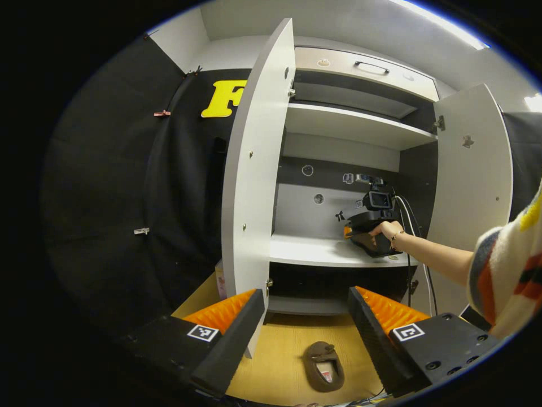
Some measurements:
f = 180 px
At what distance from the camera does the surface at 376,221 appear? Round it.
Around 40 cm.

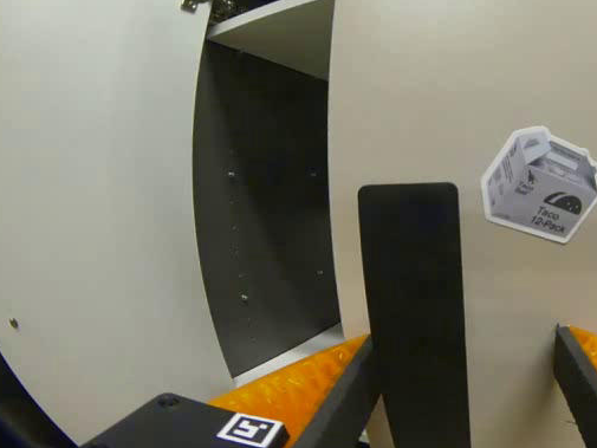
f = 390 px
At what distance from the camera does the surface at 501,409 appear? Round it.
Around 15 cm.

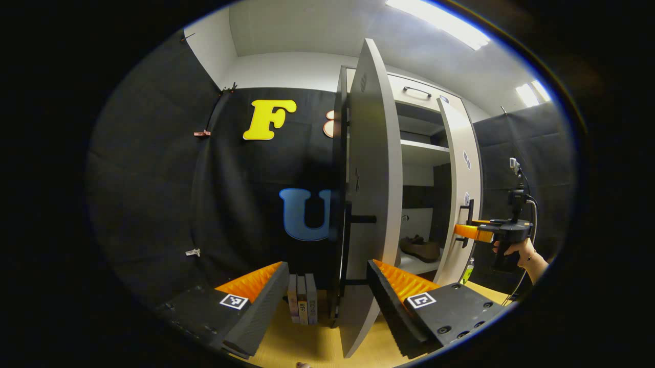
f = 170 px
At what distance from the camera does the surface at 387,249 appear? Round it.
Around 15 cm.

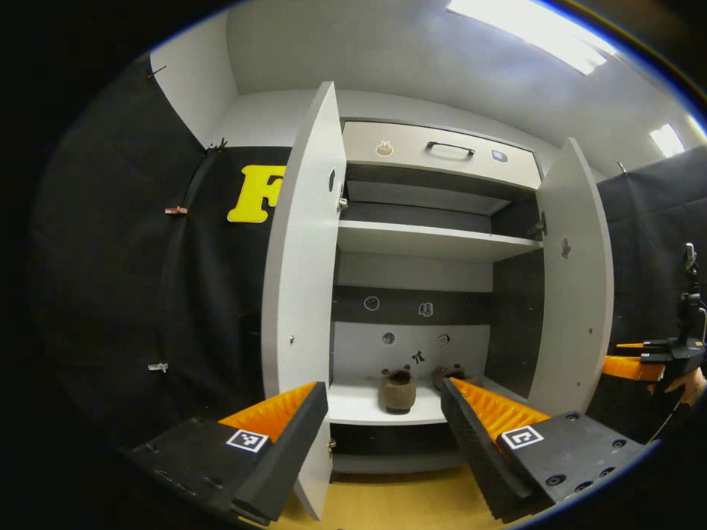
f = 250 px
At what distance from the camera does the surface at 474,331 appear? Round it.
Around 64 cm.

